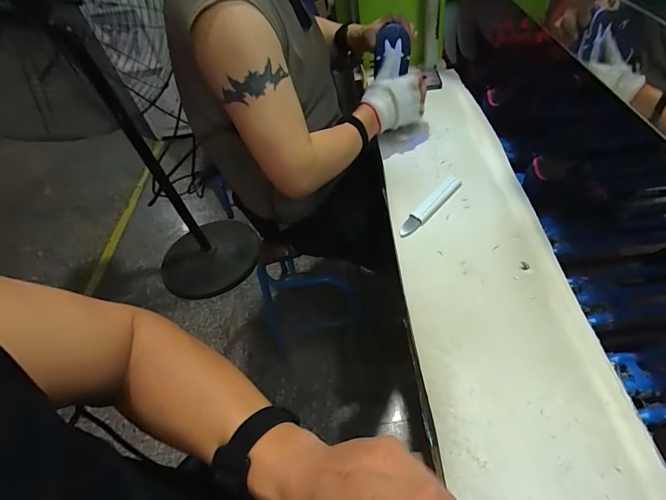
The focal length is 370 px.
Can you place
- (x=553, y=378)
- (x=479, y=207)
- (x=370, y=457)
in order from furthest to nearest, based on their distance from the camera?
1. (x=479, y=207)
2. (x=553, y=378)
3. (x=370, y=457)

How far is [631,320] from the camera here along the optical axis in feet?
1.719

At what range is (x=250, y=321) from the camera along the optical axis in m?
1.413

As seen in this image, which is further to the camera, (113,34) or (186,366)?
(113,34)

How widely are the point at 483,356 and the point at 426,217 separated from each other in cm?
25.7

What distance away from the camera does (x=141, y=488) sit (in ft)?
1.166

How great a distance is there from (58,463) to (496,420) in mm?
420

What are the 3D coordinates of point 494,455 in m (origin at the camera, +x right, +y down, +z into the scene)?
(0.176, 0.222, 0.388)

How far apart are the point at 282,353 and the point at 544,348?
104.3 cm

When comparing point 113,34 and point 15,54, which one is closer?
point 15,54

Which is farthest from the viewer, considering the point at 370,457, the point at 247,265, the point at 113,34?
the point at 113,34

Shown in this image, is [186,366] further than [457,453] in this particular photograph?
No

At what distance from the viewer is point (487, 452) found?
15.38 inches

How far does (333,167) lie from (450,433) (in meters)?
0.442

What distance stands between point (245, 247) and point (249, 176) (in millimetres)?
856

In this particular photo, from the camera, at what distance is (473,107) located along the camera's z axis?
0.828 metres

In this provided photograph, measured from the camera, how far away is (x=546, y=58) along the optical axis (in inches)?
34.28

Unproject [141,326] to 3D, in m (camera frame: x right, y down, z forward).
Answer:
(-0.175, 0.071, 0.370)

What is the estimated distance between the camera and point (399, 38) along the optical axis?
69.5cm

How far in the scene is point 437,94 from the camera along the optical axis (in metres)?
0.887

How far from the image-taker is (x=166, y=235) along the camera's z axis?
1.794 meters

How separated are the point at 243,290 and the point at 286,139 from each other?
1012 millimetres

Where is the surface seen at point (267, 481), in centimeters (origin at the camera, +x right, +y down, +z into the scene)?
(-4.8, 17.5, 29.1)
